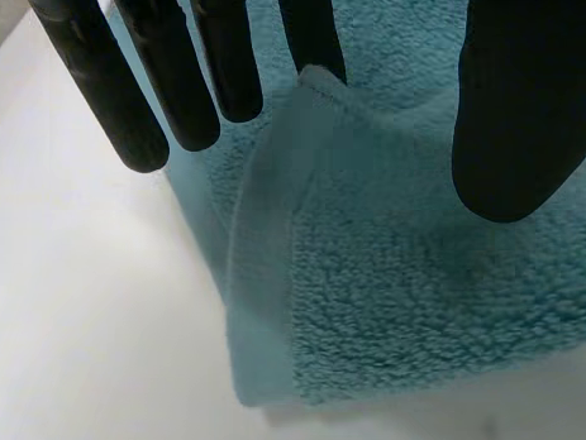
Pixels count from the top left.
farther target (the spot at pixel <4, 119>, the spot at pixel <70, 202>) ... the spot at pixel <4, 119>
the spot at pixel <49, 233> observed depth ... 27 centimeters
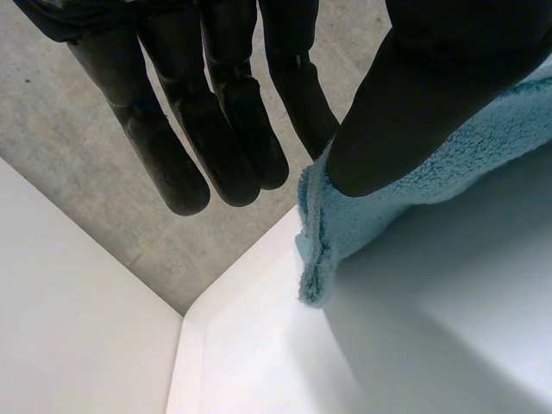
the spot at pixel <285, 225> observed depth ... 61 centimeters
